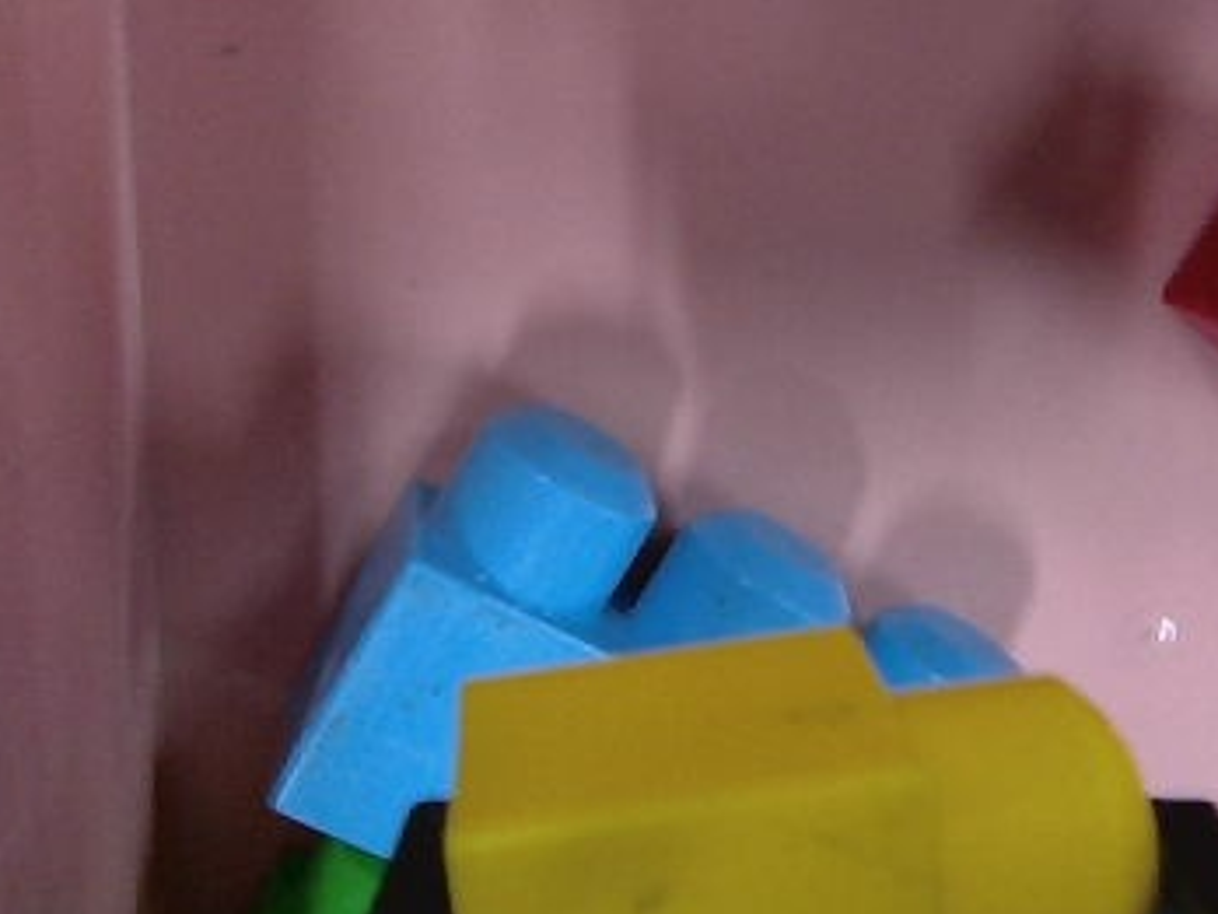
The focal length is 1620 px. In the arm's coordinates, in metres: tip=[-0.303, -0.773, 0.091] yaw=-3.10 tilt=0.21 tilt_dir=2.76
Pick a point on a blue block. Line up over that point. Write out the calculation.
Blue block: at (918, 646)
Spot straight below the gripper: (831, 865)
Error right in the picture ≈ 0.030 m
Error up in the picture ≈ -0.007 m, after correcting for the viewing angle (in raw pixels, the point is above the landing spot)
Picture right, in the arm's axes = (cos(yaw), sin(yaw)) = (cos(-3.10), sin(-3.10)) = (-0.999, -0.042)
Picture up, in the arm's axes = (-sin(yaw), cos(yaw)) = (0.042, -0.999)
Move = error right · picture right + error up · picture up = 0.030 · (-0.999, -0.042) + (-0.007) · (0.042, -0.999) = (-0.030, 0.006) m
New position = tip + move = (-0.303, -0.773) + (-0.030, 0.006) = (-0.333, -0.767) m
Distance to move = √((-0.030)² + 0.006²) = 0.031 m
Lined up before moving (within 0.02 m)? 0.031 ≥ 0.02, so no
